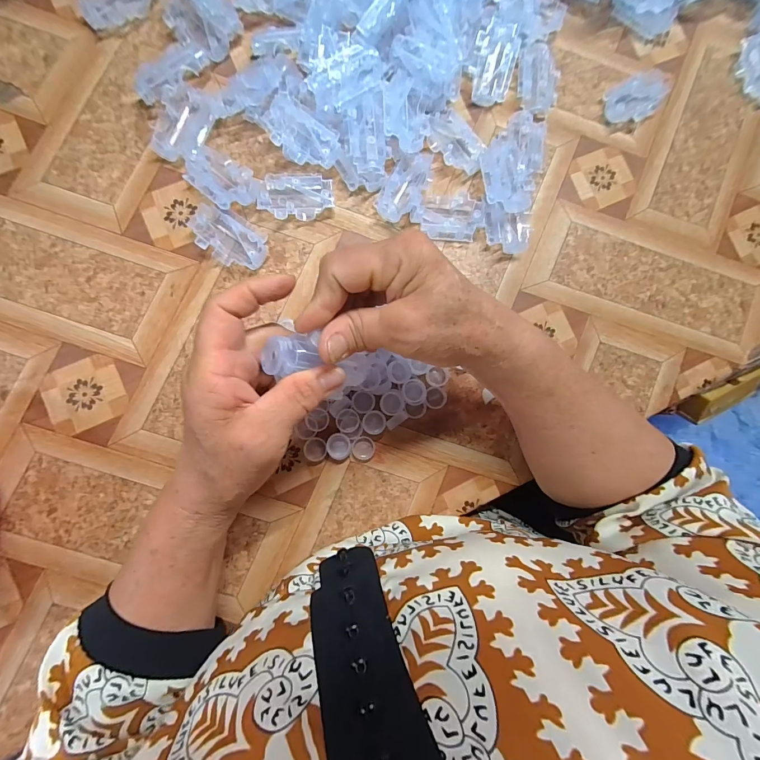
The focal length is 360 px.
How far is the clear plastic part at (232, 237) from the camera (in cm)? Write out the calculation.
Edges: (193, 213), (262, 264)
Physical span ≈ 7.7 cm
Span in the image = √((262 - 193)² + (264 - 213)²) = 86 px
Distance from the camera = focal length · physical span / span in the image = 360 · 7.7 / 86 = 32.2 cm
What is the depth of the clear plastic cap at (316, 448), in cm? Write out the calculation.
Edges: (314, 437), (314, 464)
Physical span ≈ 2.4 cm
Span in the image = 464 - 437 = 27 px
Distance from the camera = focal length · physical span / span in the image = 360 · 2.4 / 27 = 32.0 cm
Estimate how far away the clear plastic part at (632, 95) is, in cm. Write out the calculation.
Edges: (603, 117), (668, 81)
Physical span ≈ 7.6 cm
Span in the image = √((668 - 603)² + (117 - 81)²) = 74 px
Distance from the camera = focal length · physical span / span in the image = 360 · 7.6 / 74 = 37.0 cm
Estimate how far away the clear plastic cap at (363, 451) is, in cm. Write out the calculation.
Edges: (363, 436), (363, 462)
Physical span ≈ 2.3 cm
Span in the image = 462 - 436 = 26 px
Distance from the camera = focal length · physical span / span in the image = 360 · 2.3 / 26 = 31.8 cm
